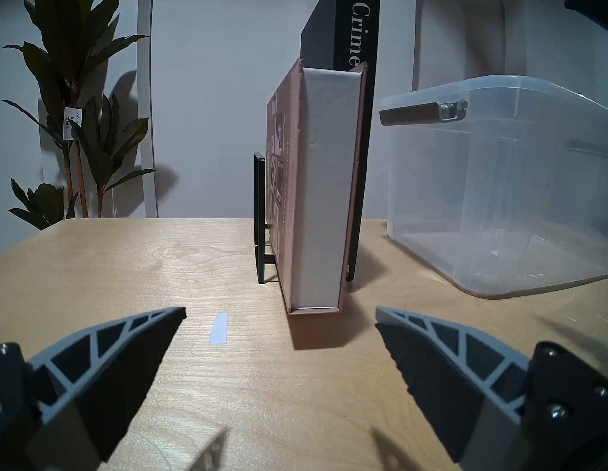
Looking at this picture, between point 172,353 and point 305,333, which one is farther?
point 305,333

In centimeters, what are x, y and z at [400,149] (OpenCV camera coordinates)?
(14.4, -12.6, 42.0)

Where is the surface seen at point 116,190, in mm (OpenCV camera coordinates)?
(-874, -211, 1239)

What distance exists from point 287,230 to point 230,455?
15.0 centimetres

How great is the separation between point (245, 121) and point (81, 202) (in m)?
0.850

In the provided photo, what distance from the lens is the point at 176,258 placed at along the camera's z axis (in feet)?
1.228

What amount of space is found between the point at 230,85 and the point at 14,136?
1187mm

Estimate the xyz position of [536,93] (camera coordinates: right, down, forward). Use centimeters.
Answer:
(20.6, -12.3, 22.1)

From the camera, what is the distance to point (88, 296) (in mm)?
268

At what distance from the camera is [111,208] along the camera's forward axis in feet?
4.106

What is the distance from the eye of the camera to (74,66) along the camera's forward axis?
871mm

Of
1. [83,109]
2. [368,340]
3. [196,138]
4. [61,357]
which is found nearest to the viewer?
[61,357]

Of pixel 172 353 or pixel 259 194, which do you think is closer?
pixel 172 353

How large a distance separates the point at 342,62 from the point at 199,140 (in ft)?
4.420

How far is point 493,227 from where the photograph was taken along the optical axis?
0.286 metres

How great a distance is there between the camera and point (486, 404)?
0.064 meters

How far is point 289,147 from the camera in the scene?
0.625 ft

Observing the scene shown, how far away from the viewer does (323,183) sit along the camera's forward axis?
0.191 m

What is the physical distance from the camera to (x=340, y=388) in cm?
19.1

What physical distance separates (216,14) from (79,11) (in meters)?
0.678

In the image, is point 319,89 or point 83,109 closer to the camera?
point 319,89

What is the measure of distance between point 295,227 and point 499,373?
0.488 feet

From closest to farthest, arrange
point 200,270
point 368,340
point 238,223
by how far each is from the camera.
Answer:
1. point 368,340
2. point 200,270
3. point 238,223
